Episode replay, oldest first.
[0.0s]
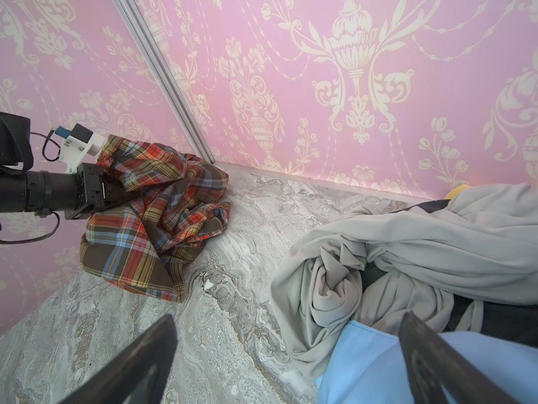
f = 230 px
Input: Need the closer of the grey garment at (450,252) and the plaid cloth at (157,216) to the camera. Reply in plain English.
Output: That's the grey garment.
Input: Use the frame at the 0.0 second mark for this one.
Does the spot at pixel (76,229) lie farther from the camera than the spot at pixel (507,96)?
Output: yes
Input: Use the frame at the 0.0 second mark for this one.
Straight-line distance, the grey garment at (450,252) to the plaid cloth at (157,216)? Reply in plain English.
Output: Around 18.3 inches, point to point.
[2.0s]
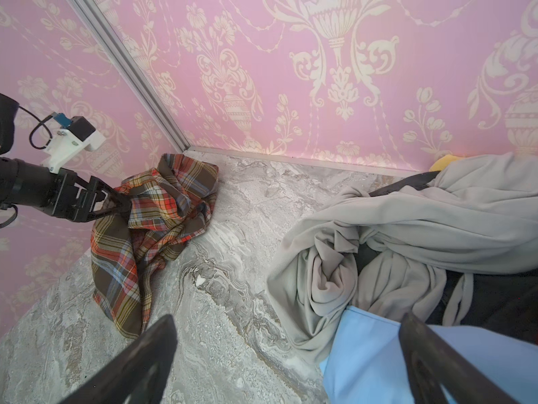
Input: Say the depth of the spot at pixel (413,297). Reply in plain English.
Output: I'd say 9.6 inches.
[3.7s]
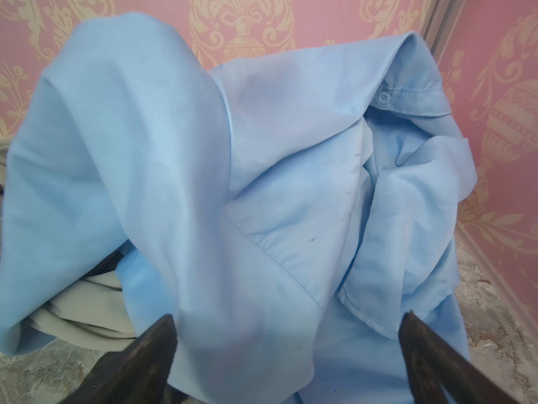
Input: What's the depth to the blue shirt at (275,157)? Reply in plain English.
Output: Depth: 5.4 inches.
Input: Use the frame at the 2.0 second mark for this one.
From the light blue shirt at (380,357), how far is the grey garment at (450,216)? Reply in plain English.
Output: Around 6.1 inches, point to point.
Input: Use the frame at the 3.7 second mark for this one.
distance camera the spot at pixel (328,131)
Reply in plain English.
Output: Depth: 6.6 inches.
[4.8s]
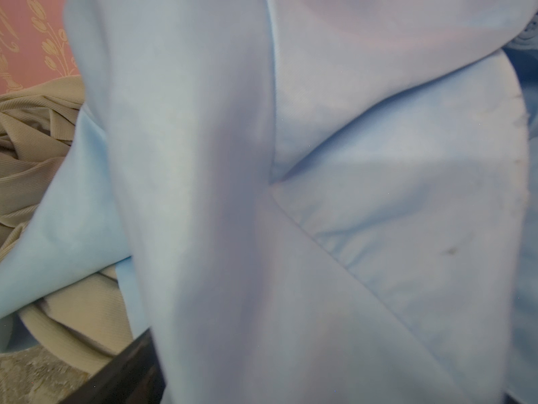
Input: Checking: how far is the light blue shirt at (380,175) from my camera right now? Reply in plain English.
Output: Roughly 2.8 inches from the viewpoint.
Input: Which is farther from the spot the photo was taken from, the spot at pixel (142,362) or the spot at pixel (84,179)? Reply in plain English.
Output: The spot at pixel (84,179) is more distant.
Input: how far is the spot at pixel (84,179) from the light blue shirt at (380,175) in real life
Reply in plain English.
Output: That's roughly 5.3 inches.
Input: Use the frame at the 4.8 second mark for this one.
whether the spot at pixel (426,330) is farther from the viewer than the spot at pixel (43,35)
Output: no
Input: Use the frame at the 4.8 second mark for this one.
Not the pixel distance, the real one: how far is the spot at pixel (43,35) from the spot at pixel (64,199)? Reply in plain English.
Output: Somewhere around 18.5 inches.
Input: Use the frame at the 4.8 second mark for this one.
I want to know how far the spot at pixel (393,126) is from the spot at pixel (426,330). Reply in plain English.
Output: Approximately 2.4 inches.
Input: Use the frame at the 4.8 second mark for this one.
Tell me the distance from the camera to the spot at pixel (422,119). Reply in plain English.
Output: I'd say 2.9 inches.
